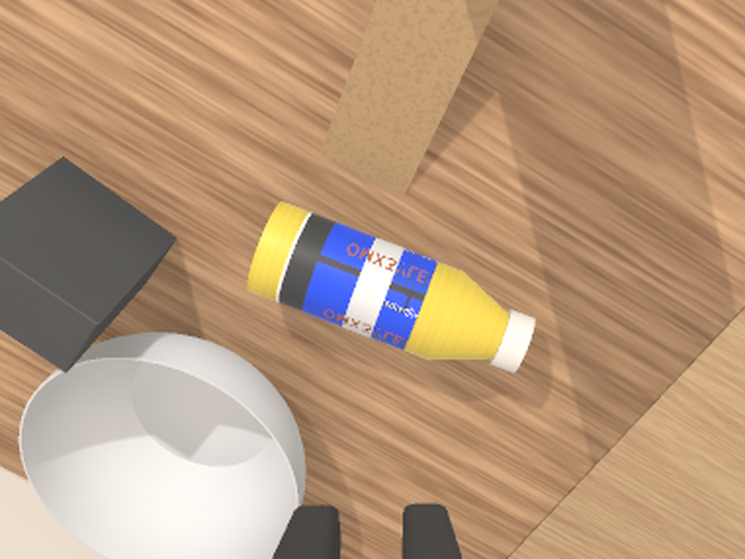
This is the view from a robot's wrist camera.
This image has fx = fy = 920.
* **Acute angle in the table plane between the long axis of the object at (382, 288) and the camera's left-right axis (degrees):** 17°
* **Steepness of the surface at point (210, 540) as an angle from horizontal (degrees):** 70°
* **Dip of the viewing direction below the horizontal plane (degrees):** 59°
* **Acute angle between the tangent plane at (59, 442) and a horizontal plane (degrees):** 71°
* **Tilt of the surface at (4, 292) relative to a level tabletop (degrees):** 0°
